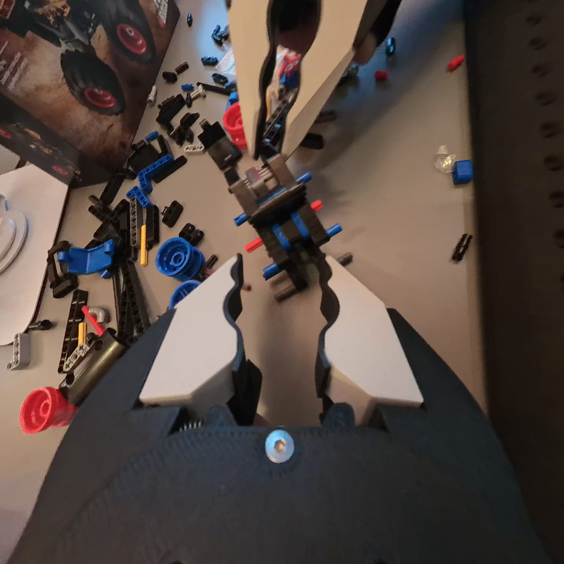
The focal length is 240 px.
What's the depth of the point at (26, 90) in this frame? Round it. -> 18 cm
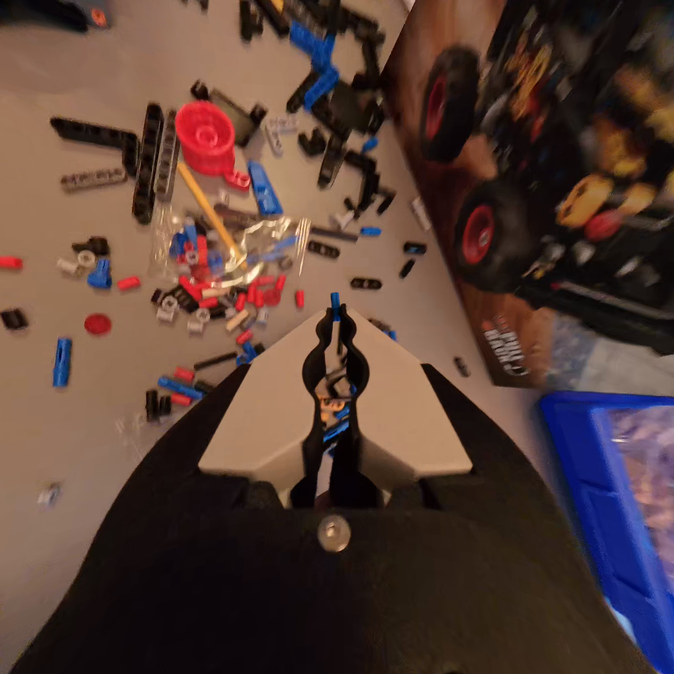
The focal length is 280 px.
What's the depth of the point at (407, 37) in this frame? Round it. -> 19 cm
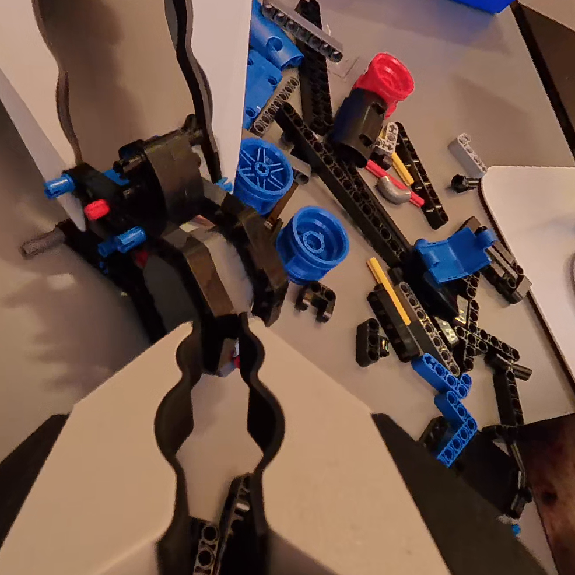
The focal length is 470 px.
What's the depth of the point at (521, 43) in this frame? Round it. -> 50 cm
